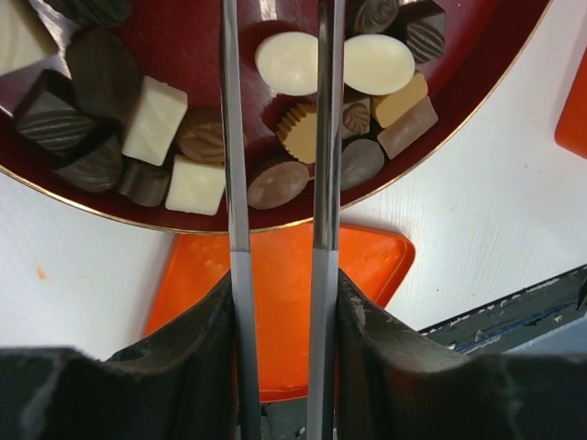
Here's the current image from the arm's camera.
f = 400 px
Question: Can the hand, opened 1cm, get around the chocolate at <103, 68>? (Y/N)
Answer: N

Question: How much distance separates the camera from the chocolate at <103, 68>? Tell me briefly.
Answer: 14.8cm or so.

